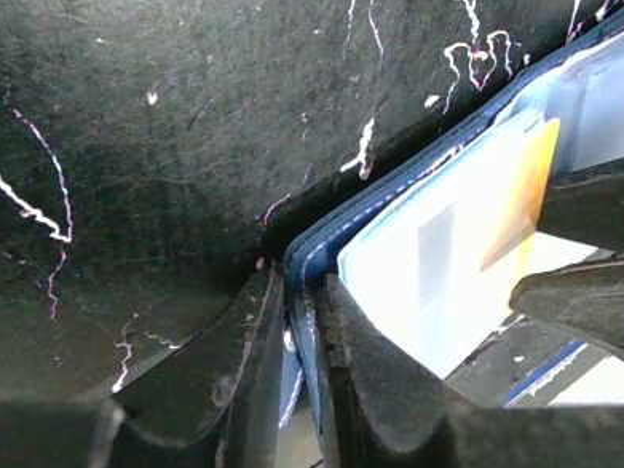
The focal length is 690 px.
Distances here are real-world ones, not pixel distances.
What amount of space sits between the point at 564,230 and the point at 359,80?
0.093 meters

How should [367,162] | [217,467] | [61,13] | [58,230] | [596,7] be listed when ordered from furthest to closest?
[596,7], [367,162], [58,230], [61,13], [217,467]

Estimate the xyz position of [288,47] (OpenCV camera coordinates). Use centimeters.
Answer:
(-0.4, -3.1, 11.2)

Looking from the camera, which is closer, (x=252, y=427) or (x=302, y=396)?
(x=252, y=427)

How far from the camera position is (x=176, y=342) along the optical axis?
144 mm

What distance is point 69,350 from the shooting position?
0.125m

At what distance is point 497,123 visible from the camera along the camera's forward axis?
158 millimetres

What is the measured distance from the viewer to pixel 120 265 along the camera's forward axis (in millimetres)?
120

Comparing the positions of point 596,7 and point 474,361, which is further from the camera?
point 474,361

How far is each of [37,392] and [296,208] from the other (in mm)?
60

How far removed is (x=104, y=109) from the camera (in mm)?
98

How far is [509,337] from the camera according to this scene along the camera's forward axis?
29.5 centimetres

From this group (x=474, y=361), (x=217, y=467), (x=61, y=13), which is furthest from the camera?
(x=474, y=361)

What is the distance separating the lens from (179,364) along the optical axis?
0.092 meters

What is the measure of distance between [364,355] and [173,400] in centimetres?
2.8

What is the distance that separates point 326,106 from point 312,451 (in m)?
0.138

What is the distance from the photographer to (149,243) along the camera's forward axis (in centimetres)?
12.1

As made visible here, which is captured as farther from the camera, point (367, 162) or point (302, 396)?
point (302, 396)

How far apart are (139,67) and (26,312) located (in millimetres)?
45

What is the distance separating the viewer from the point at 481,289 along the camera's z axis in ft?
0.638

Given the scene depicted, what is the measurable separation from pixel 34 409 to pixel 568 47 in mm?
164

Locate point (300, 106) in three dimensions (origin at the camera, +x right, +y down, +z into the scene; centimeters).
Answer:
(-0.2, -2.3, 12.3)

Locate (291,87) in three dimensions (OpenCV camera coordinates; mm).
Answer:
(-4, -25, 119)
